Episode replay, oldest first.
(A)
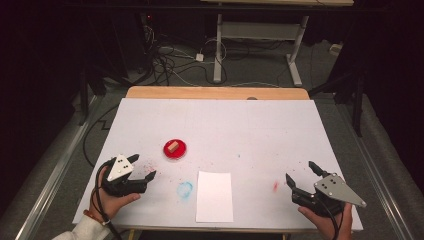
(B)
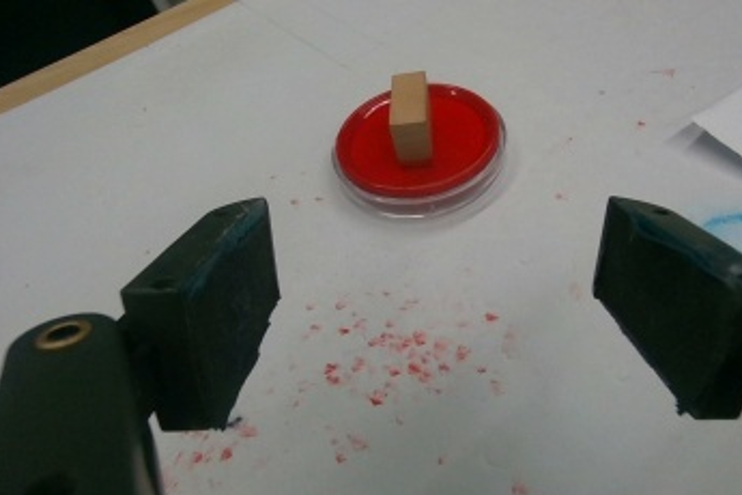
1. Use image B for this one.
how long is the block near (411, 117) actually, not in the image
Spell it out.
four centimetres
